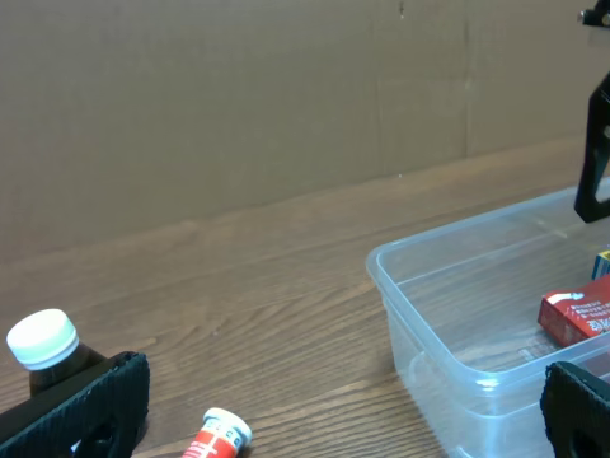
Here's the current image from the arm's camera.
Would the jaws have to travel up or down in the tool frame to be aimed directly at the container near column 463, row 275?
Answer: Down.
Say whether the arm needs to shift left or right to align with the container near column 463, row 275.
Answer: Right.
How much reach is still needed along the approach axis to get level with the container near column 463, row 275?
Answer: 0.199 m.
